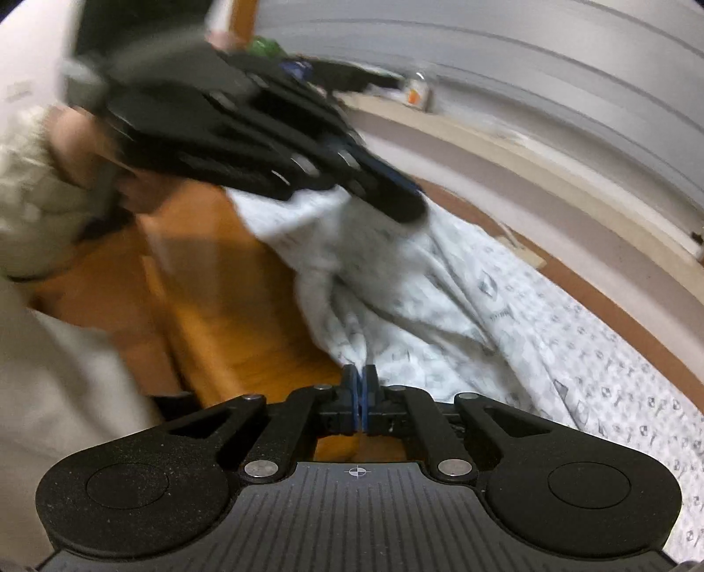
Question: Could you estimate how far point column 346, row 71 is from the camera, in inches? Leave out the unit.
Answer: 19.8

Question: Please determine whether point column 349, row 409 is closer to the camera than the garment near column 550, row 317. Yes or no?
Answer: Yes.

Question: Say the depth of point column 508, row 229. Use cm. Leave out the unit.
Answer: 42.7

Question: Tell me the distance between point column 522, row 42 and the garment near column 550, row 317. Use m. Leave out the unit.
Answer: 0.440

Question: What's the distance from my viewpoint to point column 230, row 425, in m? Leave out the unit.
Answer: 0.071

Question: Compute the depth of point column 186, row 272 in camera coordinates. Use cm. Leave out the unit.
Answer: 23.9

